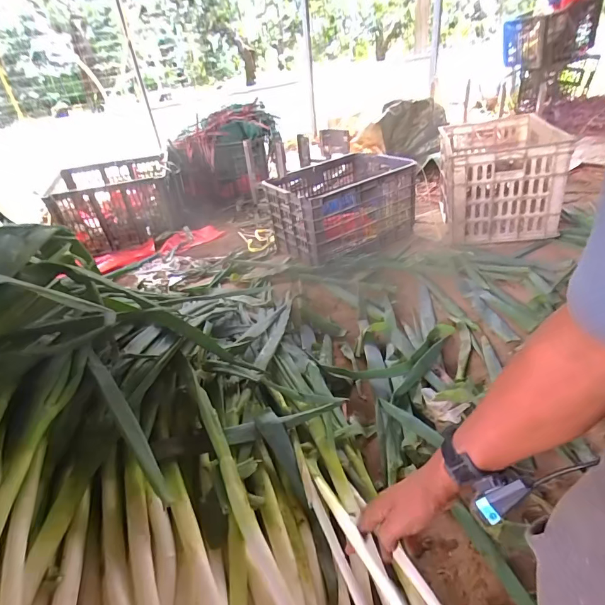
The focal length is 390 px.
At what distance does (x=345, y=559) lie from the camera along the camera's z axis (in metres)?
0.549

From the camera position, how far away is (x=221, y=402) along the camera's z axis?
28.39 inches

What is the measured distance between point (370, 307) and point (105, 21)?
2.344 meters

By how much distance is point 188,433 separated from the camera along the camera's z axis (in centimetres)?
64.4

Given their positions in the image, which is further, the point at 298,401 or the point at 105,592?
the point at 298,401

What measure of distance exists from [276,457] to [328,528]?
13.9cm

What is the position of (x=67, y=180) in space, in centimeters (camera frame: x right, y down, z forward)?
(-90.0, -46.8, 150.4)

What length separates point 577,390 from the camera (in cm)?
35.5

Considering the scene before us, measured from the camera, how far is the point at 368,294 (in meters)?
1.172

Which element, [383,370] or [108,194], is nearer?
[383,370]

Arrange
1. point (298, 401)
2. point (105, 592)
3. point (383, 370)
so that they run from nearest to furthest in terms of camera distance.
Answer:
point (105, 592) < point (298, 401) < point (383, 370)

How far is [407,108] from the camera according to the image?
6.924ft

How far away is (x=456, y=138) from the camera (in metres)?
1.555

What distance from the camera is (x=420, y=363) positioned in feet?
2.807

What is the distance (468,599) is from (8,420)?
670 millimetres

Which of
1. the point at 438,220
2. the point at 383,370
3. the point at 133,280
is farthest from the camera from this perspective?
the point at 438,220

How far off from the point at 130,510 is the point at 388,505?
0.345 metres

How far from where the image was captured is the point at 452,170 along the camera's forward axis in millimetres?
1217

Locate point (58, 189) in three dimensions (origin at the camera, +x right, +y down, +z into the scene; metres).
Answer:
(-0.940, -0.436, 1.513)

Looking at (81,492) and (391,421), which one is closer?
(81,492)

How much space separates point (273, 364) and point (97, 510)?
0.395 meters

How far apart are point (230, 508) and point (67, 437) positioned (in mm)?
261

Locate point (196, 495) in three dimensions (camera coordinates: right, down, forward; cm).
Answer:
(-15.3, 28.0, 56.8)
